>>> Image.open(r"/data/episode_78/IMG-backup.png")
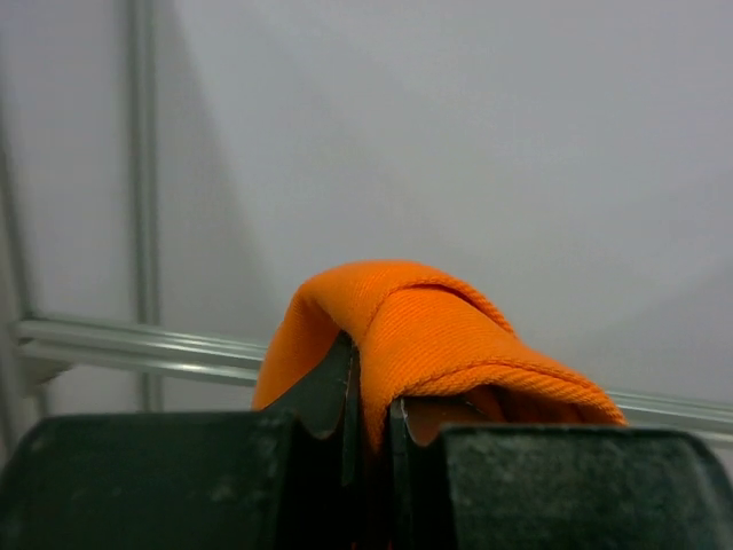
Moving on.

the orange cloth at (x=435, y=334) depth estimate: 3.6 inches.
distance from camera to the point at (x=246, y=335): 26.8 inches.
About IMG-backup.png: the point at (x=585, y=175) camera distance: 22.8 inches.
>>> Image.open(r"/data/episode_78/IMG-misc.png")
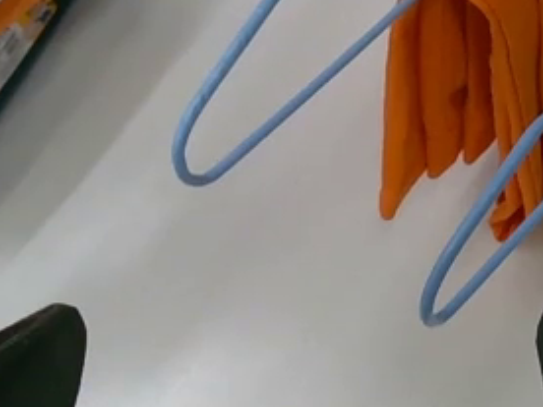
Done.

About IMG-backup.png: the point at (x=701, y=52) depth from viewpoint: 20.4 inches.
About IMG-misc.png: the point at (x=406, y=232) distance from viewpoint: 22.0 inches.
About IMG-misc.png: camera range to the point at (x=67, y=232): 25.8 inches.
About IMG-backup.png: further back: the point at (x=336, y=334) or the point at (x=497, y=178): The point at (x=497, y=178).
